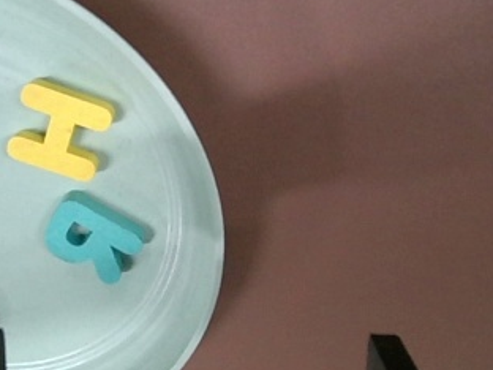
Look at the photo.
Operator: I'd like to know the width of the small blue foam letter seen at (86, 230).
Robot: I'd put it at 0.031 meters.
